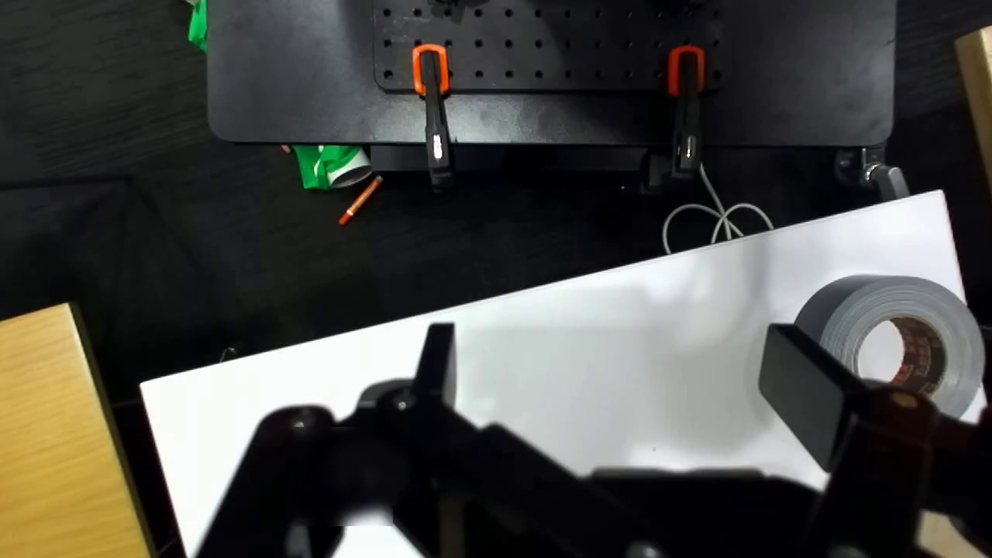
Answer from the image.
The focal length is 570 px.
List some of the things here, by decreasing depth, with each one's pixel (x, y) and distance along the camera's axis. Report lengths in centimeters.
green plastic bag: [316, 163], 113.5 cm
black perforated metal plate: [501, 45], 49.3 cm
orange black clamp: [686, 72], 47.8 cm
gray duct tape roll: [943, 361], 47.8 cm
orange black clamp: [431, 74], 46.4 cm

